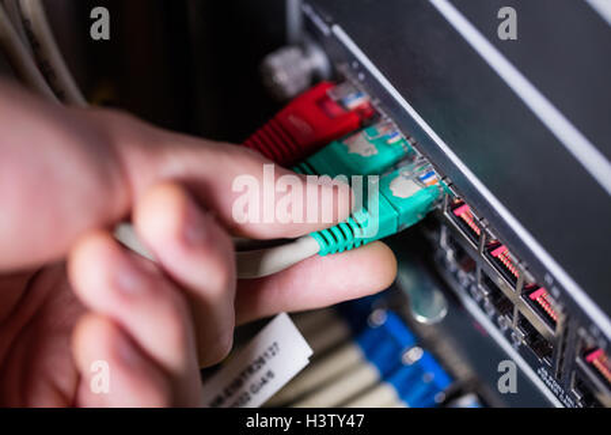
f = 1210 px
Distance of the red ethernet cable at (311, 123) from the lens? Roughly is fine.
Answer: Approximately 32 cm
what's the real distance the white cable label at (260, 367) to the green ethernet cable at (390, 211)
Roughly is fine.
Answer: Approximately 6 cm
